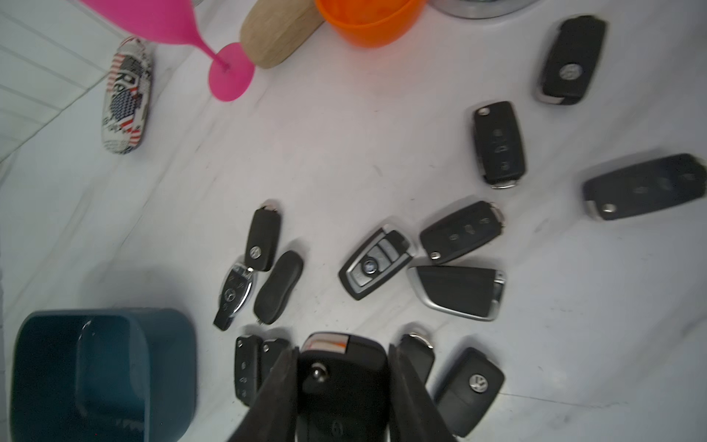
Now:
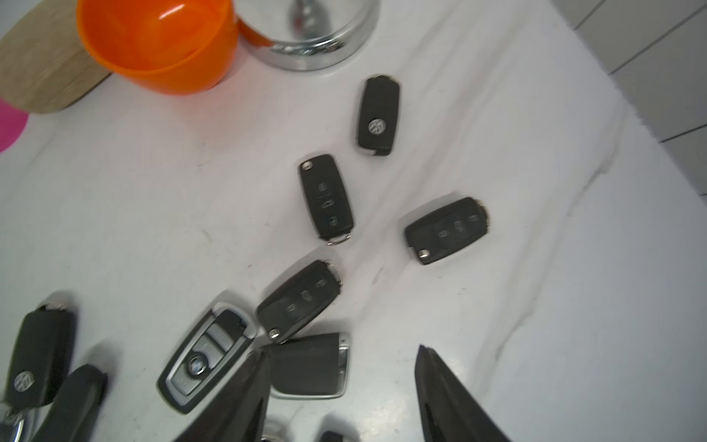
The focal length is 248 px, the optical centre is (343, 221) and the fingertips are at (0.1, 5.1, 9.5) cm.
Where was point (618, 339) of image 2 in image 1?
out of view
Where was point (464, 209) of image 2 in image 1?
[677, 166]
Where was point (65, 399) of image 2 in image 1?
[279, 269]
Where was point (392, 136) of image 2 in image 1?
[587, 82]
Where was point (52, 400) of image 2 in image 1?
[269, 269]
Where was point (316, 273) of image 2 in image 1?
[481, 211]
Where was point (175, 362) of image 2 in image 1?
[353, 261]
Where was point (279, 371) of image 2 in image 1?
[435, 287]
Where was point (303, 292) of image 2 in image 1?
[466, 226]
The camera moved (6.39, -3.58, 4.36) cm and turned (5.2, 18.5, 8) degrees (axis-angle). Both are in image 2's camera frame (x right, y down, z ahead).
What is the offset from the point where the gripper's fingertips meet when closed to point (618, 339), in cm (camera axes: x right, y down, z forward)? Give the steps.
In image 1: out of view, so can't triangulate
Depth by eye ≈ 19.1 cm
Right of the camera ≈ 21.2 cm
Down from the camera ≈ 8.5 cm
From the fingertips = (right, down, depth) - fingertips = (21.2, 8.5, 19.1) - (0.1, 5.1, 9.5) = (21.1, 3.4, 9.6) cm
Between the fingers? no
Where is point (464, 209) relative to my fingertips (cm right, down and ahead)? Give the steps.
In image 1: (677, 166)
Lens distortion: small
With the camera's turn undone = (677, 166) rotated by (-5.2, -18.5, -8) degrees = (507, 173)
Parallax in x = 507 - 464 = 43 px
Pixels from centre = 507 - 343 = 164 px
Depth = (focal length * move right - pixels from centre * move ahead) / parallax = (248 * 6.39 - 164 * 4.36) / 43 = (1584.72 - 715.04) / 43 = 869.68 / 43 = 20.2 cm
Right of the camera = (x - centre x) * depth / focal length = (464 - 343) * 20.2 / 248 = 9.9 cm
Down from the camera = (y - centre y) * depth / focal length = (209 - 221) * 20.2 / 248 = -1.0 cm
From the fingertips = (right, down, depth) - fingertips = (9.9, -1.0, 20.2) - (0.1, 5.1, 9.5) = (9.8, -6.1, 10.7) cm
Between the fingers? no
